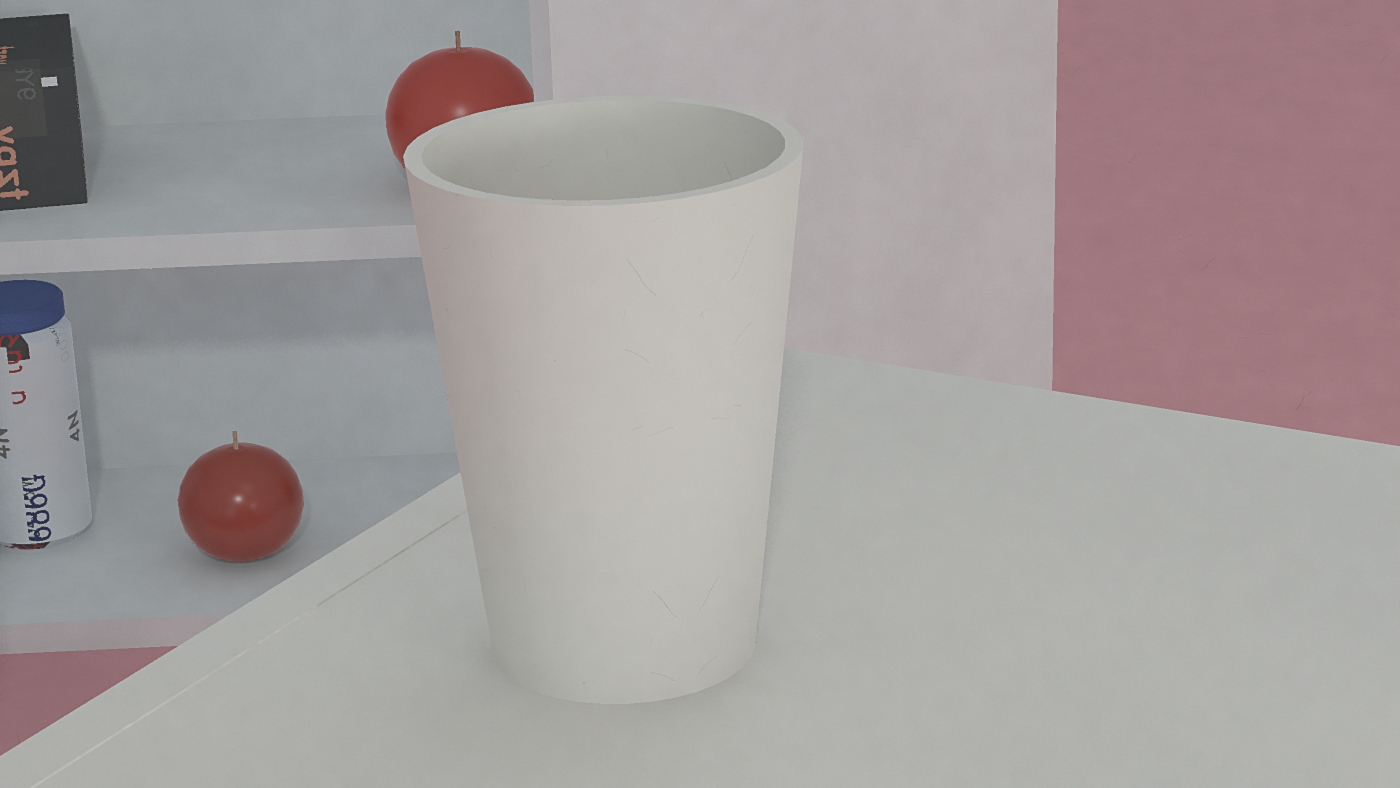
Point (1052, 717) has a depth from the camera of 0.49 m.
The distance of the cup seen at (613, 376) from point (1388, 74) is about 2.23 m.
The segment joining point (586, 74) and point (1338, 664) has a length of 0.80 m.
The cup seen at (613, 376) has a depth from the camera of 0.47 m.
From the lens, point (375, 365) is about 1.74 m away.
